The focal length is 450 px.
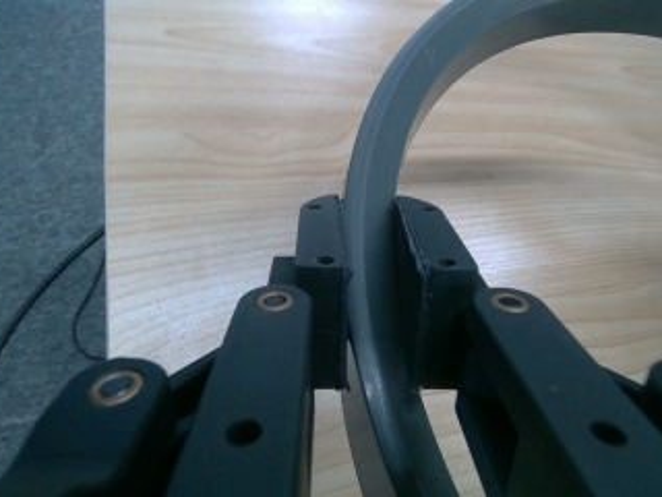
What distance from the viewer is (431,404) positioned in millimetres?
178

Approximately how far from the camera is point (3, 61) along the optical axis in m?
0.906

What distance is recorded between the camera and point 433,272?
8.0 centimetres

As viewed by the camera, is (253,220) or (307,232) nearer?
(307,232)

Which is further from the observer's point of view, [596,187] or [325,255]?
[596,187]

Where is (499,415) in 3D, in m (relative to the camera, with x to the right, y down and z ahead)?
(0.029, 0.028, 0.076)

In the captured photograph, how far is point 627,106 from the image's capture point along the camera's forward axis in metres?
0.286

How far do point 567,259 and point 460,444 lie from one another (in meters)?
0.110

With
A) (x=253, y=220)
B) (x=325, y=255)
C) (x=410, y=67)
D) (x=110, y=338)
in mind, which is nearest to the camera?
(x=325, y=255)

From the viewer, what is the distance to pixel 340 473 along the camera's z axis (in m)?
0.160

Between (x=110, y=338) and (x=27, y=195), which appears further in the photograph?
(x=27, y=195)

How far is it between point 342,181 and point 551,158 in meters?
0.127

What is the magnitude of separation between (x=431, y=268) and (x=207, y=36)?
20.2 centimetres

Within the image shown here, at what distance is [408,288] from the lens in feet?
0.296

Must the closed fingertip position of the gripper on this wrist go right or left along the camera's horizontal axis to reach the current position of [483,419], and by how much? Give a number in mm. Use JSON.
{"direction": "right", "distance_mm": 19}

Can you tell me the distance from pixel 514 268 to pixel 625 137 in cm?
13.7

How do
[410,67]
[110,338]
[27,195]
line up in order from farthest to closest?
1. [27,195]
2. [110,338]
3. [410,67]

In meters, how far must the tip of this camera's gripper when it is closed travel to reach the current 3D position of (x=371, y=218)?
0.006

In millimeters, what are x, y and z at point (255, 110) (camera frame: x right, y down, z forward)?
(-36, -66, 216)

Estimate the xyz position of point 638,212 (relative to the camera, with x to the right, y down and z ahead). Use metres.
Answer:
(0.175, -0.021, 0.249)

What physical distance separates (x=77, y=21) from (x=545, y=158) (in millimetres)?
1090

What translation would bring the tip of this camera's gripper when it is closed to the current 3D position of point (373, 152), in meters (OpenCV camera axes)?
(0.003, -0.019, 0.001)

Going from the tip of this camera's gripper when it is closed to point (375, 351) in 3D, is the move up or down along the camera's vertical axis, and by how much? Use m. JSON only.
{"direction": "down", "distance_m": 0.025}

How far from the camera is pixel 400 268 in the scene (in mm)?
96

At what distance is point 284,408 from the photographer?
5.5cm

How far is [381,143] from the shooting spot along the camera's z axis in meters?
0.111

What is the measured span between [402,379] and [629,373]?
6.89 inches
